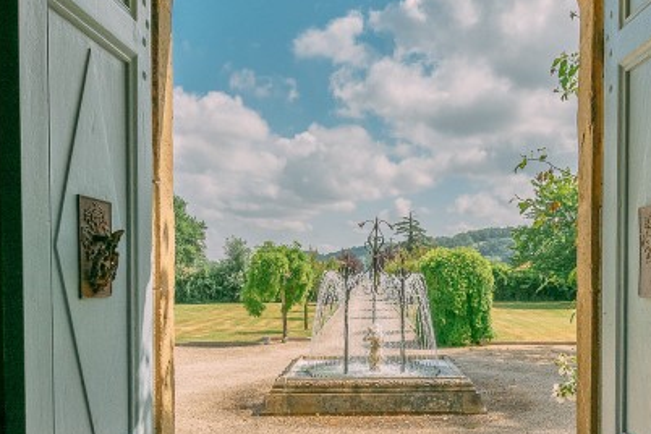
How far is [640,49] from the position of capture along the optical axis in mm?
2219

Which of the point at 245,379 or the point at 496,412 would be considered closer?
the point at 496,412

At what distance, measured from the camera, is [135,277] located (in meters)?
2.49

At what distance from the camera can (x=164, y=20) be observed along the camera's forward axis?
10.1 feet

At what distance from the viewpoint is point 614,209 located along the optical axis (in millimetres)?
2437

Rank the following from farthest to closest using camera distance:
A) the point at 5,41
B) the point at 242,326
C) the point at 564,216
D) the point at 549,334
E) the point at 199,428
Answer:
the point at 242,326 → the point at 549,334 → the point at 199,428 → the point at 564,216 → the point at 5,41

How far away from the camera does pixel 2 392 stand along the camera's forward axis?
1.41 m

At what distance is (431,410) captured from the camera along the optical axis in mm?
8354

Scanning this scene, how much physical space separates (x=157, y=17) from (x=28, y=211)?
66.6 inches

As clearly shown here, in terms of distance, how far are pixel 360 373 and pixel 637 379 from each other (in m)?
7.35

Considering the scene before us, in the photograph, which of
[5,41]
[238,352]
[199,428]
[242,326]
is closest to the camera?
[5,41]

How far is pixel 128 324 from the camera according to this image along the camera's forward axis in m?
2.46

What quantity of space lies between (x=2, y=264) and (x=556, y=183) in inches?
155

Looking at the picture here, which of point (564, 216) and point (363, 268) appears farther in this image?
point (363, 268)

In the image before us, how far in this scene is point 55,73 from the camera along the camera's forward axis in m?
1.84

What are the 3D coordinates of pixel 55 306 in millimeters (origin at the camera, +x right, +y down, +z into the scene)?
(-652, 215, 1837)

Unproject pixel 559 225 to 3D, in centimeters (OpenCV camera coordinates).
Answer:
(163, 6, 506)

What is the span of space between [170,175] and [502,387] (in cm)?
765

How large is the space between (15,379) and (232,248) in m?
33.8

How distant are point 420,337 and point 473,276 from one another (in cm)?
149

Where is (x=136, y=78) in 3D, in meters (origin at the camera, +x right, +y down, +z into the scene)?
(-0.64, -0.47, 2.51)

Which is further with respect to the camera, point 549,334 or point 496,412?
point 549,334

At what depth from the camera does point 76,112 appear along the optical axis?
2.00 m
